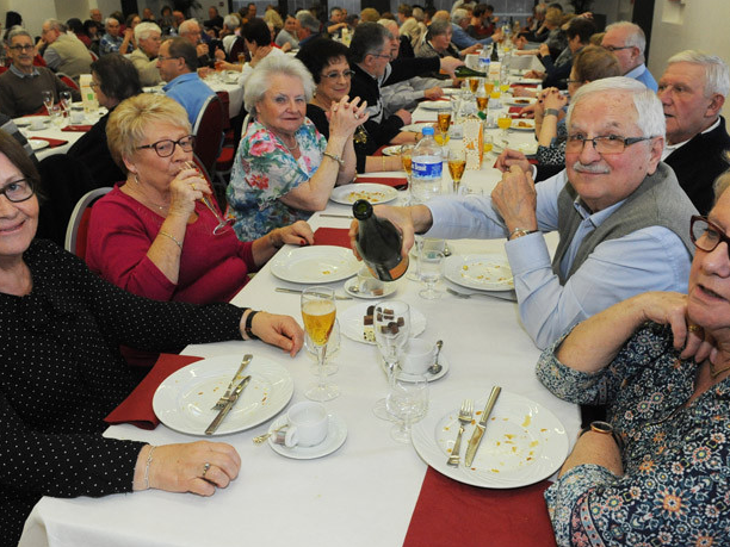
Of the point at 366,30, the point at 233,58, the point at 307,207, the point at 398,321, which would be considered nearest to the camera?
the point at 398,321

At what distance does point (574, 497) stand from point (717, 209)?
536mm

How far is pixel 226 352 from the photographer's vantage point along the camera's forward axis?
1.64m

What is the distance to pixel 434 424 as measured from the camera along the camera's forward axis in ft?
4.27

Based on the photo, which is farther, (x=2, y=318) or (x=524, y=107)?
(x=524, y=107)

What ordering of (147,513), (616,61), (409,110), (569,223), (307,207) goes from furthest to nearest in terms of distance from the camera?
(409,110)
(616,61)
(307,207)
(569,223)
(147,513)

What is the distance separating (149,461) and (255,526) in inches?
9.9

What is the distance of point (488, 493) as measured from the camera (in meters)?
1.15

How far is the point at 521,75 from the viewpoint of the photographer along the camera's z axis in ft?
24.6

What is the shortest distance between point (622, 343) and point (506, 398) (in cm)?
27

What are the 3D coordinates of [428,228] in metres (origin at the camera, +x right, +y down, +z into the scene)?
(0.22, -0.15, 2.19)

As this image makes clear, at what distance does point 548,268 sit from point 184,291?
1276 millimetres

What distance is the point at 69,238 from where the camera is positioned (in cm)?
220

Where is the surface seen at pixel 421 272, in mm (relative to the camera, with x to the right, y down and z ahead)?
(177, -4, 2020)

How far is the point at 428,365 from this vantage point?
1474 mm

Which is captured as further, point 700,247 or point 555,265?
point 555,265

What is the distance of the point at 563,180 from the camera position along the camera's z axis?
2.30 m

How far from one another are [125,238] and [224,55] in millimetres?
8423

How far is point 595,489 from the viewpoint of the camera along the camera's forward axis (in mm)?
1030

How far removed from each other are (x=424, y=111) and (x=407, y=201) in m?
2.71

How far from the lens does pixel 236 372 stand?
1501mm

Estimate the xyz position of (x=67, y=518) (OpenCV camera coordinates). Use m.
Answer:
(-0.52, 0.43, 1.12)

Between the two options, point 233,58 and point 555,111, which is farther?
point 233,58
